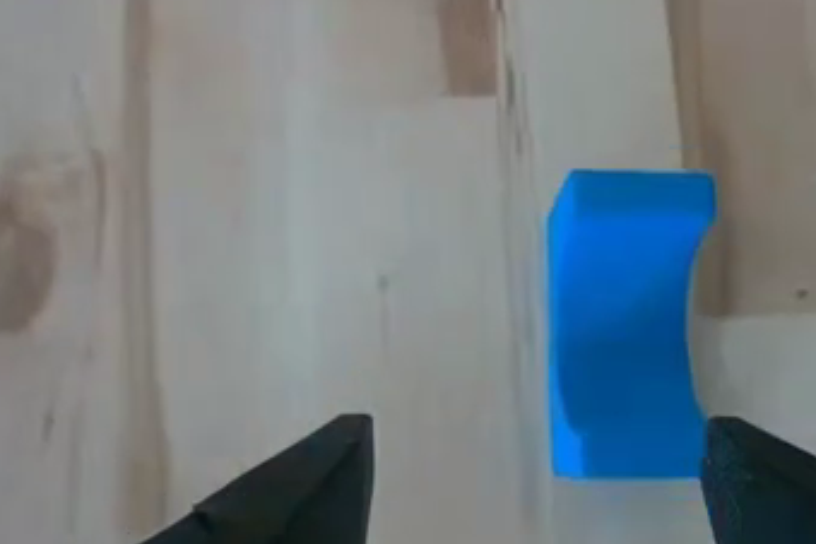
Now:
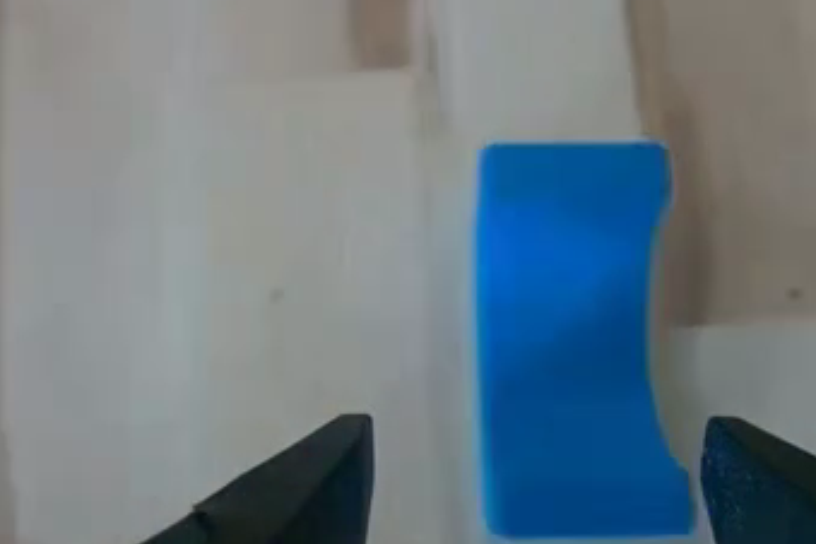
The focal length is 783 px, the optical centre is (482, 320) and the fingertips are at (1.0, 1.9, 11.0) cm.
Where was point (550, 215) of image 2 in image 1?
[616, 232]
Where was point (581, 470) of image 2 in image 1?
[638, 427]
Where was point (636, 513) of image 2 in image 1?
[679, 462]
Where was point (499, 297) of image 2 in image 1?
[572, 295]
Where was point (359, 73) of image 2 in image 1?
[449, 99]
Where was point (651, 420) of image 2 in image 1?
[688, 391]
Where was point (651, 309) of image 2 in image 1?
[689, 305]
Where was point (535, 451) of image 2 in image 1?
[602, 411]
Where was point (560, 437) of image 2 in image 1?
[621, 402]
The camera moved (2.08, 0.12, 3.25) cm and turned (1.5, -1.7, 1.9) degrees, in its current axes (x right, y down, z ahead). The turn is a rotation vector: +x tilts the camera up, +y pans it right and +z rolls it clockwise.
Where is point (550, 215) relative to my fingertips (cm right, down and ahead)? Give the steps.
Match in image 1: (616, 232)
Lens distortion: small
With the camera's turn undone = (616, 232) rotated by (-1.5, 1.7, -1.9) degrees = (637, 247)
Shift in x = 637 - 550 = 87 px
Pixels from centre = 637 - 482 = 155 px
Depth = (focal length × move right - pixels from centre × move ahead) / shift = (783 × 2.08 - 155 × 3.25) / 87 = (1628.64 - 503.75) / 87 = 1124.89 / 87 = 12.9 cm
Right of the camera = (x - centre x) × depth / focal length = (550 - 482) × 12.9 / 783 = 1.1 cm
Down from the camera = (y - centre y) × depth / focal length = (215 - 320) × 12.9 / 783 = -1.7 cm
From the fingertips = (right, down, depth) - fingertips = (1.1, -1.7, 12.9) - (1.0, 1.9, 11.0) = (0.1, -3.6, 1.9) cm
Would closing now pinch that exact spot? no
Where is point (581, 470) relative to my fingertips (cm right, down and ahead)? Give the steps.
Match in image 1: (638, 427)
Lens distortion: small
With the camera's turn undone = (638, 427) rotated by (-1.5, 1.7, -1.9) degrees = (667, 443)
Shift in x = 667 - 581 = 86 px
Pixels from centre = 667 - 482 = 185 px
Depth = (focal length × move right - pixels from centre × move ahead) / shift = (783 × 2.08 - 185 × 3.25) / 86 = (1628.64 - 601.25) / 86 = 1027.39 / 86 = 11.9 cm
Right of the camera = (x - centre x) × depth / focal length = (581 - 482) × 11.9 / 783 = 1.5 cm
Down from the camera = (y - centre y) × depth / focal length = (470 - 320) × 11.9 / 783 = 2.3 cm
From the fingertips = (right, down, depth) - fingertips = (1.5, 2.3, 11.9) - (1.0, 1.9, 11.0) = (0.5, 0.4, 0.9) cm
Would closing now pinch that exact spot? maybe
